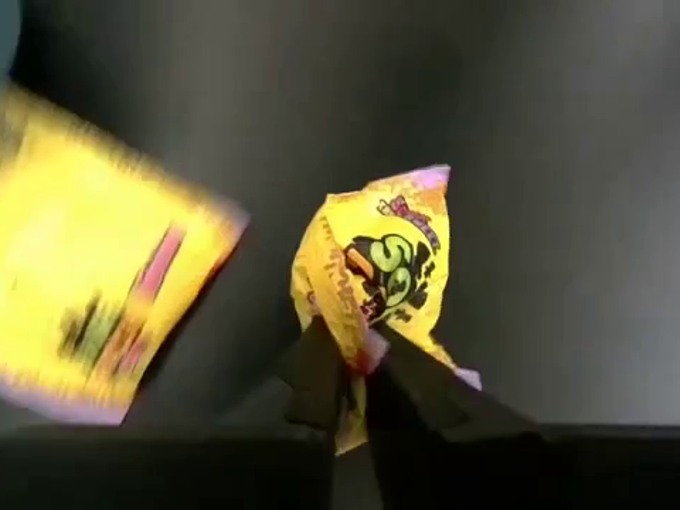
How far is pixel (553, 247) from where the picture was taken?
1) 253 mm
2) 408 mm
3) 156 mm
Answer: 3
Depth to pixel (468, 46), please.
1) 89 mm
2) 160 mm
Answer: 2
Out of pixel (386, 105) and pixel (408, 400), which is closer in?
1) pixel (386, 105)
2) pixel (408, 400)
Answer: 2
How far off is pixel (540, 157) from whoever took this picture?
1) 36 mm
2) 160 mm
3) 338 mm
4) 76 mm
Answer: 2
